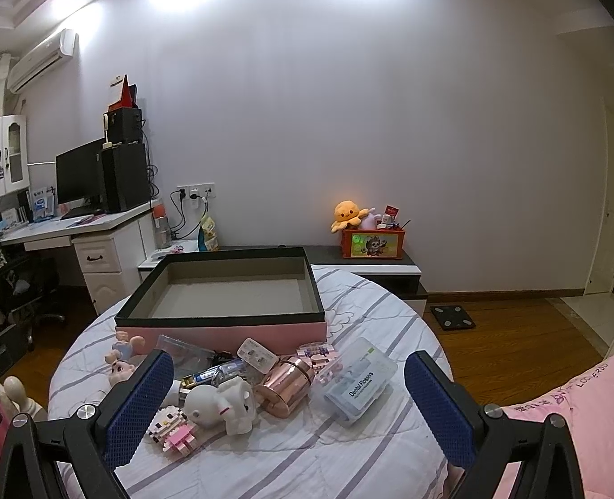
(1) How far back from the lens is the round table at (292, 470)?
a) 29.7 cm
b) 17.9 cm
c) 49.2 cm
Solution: b) 17.9 cm
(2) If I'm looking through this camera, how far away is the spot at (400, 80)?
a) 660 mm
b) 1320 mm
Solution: b) 1320 mm
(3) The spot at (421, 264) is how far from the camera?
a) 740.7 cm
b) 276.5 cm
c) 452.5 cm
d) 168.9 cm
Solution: d) 168.9 cm
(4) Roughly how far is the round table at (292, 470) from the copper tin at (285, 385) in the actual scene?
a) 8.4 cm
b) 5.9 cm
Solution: a) 8.4 cm
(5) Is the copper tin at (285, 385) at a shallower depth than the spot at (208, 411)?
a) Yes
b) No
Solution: b) No
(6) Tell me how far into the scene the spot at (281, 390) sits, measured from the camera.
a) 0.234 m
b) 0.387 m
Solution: a) 0.234 m
